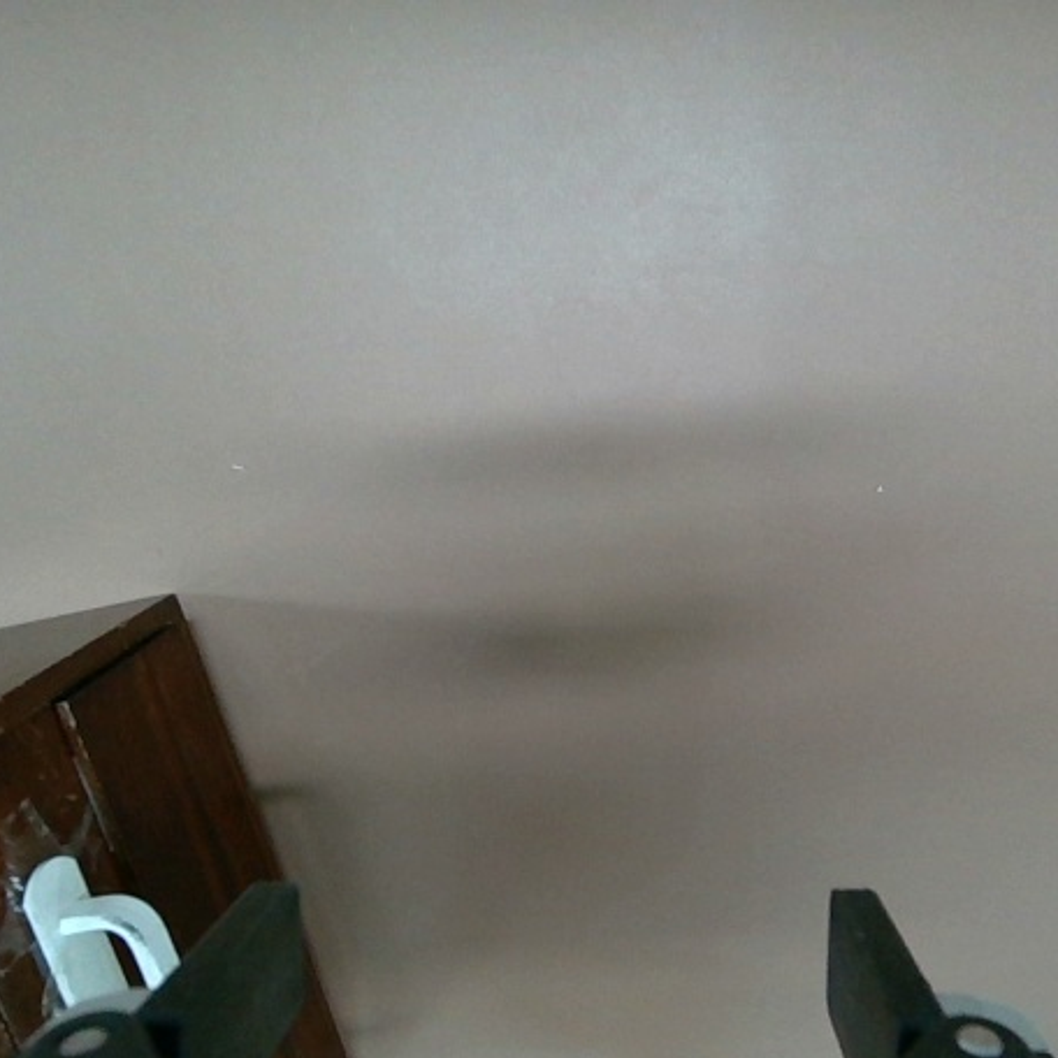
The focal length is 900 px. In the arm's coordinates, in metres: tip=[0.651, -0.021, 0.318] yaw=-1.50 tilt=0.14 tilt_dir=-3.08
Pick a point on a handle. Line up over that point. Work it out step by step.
Handle: at (91, 931)
Going straight down, the gripper lands at: (598, 487)
Error right in the image ~ -0.197 m
Error up in the image ~ -0.140 m
Image right, in the arm's axes = (cos(yaw), sin(yaw)) = (cos(-1.50), sin(-1.50)) = (0.071, -0.997)
Image up, in the arm's axes = (-sin(yaw), cos(yaw)) = (0.997, 0.071)
Move = error right * image right + error up * image up = -0.197 * (0.071, -0.997) + (-0.140) * (0.997, 0.071) = (-0.154, 0.186) m
Goal = tip + move = (0.651, -0.021) + (-0.154, 0.186) = (0.497, 0.165) m
Length of the move = sqrt((-0.154)**2 + 0.186**2) = 0.241 m
Lined up before moving (within 0.02 m)? 0.241 >= 0.02, so no
